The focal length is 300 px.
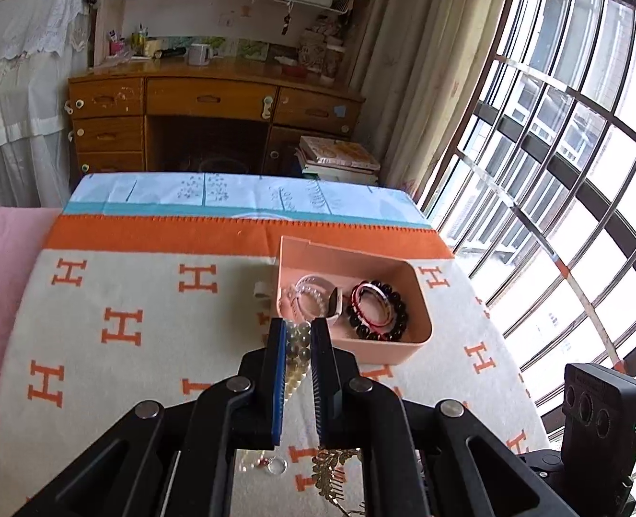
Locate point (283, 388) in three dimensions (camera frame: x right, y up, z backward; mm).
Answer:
(-10, -39, -82)

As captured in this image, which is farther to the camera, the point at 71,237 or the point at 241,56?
the point at 241,56

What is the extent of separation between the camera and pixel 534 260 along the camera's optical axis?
0.653 m

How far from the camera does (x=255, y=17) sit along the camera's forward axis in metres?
1.080

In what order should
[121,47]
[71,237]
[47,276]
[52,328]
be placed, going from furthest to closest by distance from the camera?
[121,47], [71,237], [47,276], [52,328]

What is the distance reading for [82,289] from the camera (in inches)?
10.23

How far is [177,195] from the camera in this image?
16.70 inches

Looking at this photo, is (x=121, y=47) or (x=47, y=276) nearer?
(x=47, y=276)

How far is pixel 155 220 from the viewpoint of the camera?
371 millimetres

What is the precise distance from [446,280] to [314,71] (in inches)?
47.62

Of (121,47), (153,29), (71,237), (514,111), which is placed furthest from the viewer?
(153,29)

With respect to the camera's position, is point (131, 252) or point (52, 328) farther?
point (131, 252)

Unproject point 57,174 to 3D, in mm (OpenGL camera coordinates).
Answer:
(-1121, 365, -866)

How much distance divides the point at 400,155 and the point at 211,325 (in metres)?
0.762

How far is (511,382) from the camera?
13.00 inches

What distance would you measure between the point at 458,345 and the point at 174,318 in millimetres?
358

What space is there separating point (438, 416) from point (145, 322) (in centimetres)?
29.1

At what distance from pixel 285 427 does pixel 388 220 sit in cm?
39.8

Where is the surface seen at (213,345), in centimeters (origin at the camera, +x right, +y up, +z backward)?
(-10.4, -8.8, -27.4)

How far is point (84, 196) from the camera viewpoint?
36.0cm

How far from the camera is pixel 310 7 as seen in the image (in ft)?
3.557

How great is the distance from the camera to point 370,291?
0.371 m

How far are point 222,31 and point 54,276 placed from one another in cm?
144.3
